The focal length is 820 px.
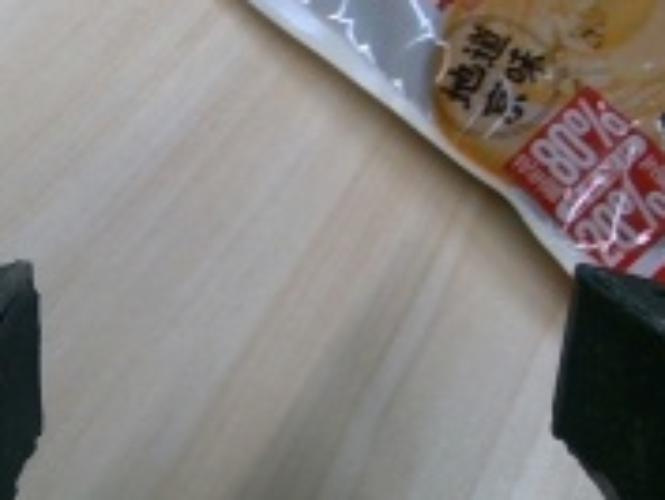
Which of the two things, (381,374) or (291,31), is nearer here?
(381,374)

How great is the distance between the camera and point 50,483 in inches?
4.94

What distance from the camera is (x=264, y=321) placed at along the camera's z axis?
0.481ft

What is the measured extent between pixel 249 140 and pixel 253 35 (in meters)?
0.027

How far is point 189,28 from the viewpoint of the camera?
17.2 cm

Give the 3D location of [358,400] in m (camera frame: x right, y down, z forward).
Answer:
(0.004, 0.026, 0.144)

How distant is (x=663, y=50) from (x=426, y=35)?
0.046m

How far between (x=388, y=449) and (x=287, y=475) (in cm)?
1.8

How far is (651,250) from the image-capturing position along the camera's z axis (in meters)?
0.157

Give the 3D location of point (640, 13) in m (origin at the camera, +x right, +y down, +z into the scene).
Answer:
(0.060, -0.047, 0.172)

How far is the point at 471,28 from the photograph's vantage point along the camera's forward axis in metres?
0.164

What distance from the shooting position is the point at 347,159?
0.544 ft

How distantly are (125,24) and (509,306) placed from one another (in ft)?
0.316

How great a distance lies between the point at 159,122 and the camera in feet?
0.524

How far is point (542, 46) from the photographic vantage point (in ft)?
0.536

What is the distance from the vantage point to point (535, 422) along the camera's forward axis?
0.493ft

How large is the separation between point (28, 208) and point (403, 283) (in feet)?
0.234

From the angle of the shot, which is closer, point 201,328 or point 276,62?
point 201,328

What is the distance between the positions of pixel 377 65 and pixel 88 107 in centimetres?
5.8

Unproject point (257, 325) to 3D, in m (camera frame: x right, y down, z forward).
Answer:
(-0.014, 0.014, 0.146)
